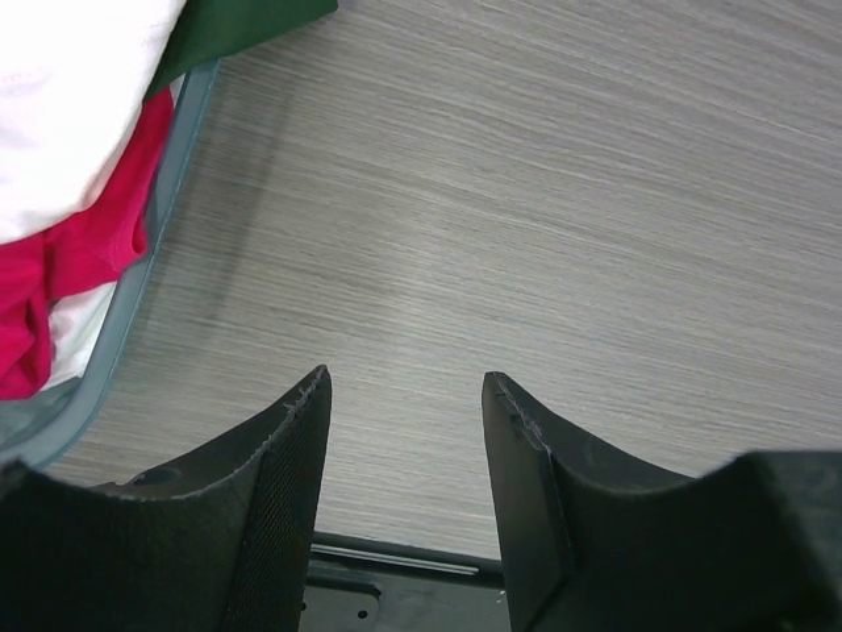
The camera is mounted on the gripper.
How far to the left or right of where the gripper is pointing is the red cloth at pixel (86, 250)?
=> 15.4 cm to the left
side-to-side offset of the white cloth at pixel (76, 316) from fingertips
=> 17.0 cm to the left
From the fingertips, how far forward (along the gripper axis) is the white cloth at pixel (76, 316)?
=> 8.6 cm
For this image, determine the depth of the red cloth at pixel (86, 250).
=> 24.1 cm
